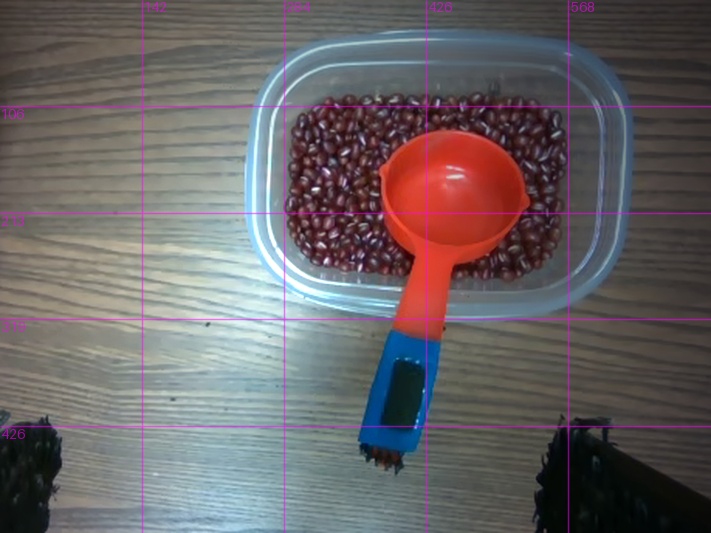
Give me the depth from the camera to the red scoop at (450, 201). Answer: 0.250 meters
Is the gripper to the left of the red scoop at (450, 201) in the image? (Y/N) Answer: Y
